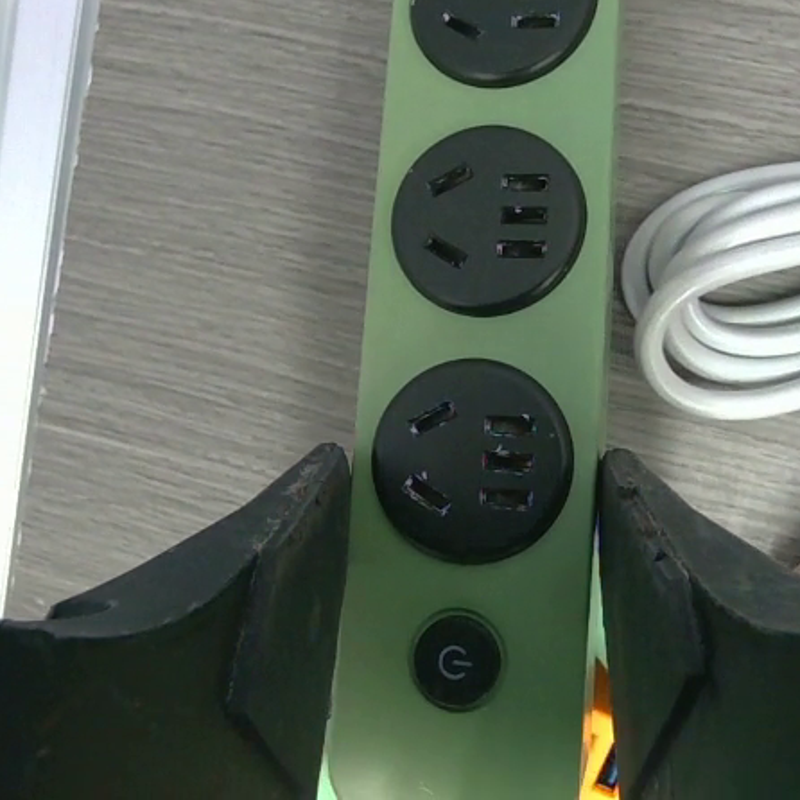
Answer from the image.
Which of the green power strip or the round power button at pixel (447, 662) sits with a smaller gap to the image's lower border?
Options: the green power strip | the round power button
the round power button
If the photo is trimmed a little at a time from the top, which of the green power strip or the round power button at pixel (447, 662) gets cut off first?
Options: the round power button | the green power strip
the green power strip
